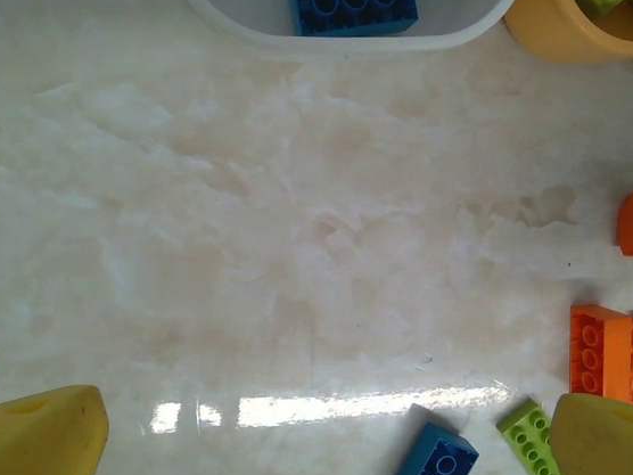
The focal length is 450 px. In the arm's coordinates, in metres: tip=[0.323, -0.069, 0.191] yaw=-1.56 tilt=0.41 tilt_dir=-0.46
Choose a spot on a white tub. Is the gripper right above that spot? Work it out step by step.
White tub: pixel (345, 42)
Going straight down, the gripper lands at: (271, 277)
Gap right in the image ≈ 0.027 m
Gap up in the image ≈ 0.114 m
Image right, in the arm's axes = (cos(yaw), sin(yaw)) = (cos(-1.56), sin(-1.56)) = (0.011, -1.000)
Image up, in the arm's axes = (-sin(yaw), cos(yaw)) = (1.000, 0.011)
Move = gap right * image right + gap up * image up = 0.027 * (0.011, -1.000) + 0.114 * (1.000, 0.011) = (0.114, -0.026) m
Target = tip + move = (0.323, -0.069) + (0.114, -0.026) = (0.437, -0.095) m
Length of the move = sqrt(0.114^2 + (-0.026)^2) = 0.117 m
Lined up (within 0.02 m)? 0.117 >= 0.02, so no
